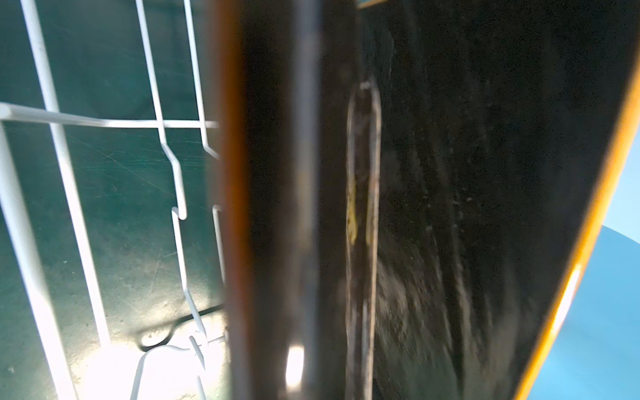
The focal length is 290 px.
Question: I'd like the distance from the camera to the surface at <430, 135>. [cm] Roughly is fine.
Answer: approximately 10cm

Question: Camera distance of the surface at <80, 311>? [cm] Roughly is fine.
Answer: approximately 19cm

Question: Say which is more distant from the camera: the surface at <434, 28> or the surface at <179, 309>.
Answer: the surface at <179, 309>

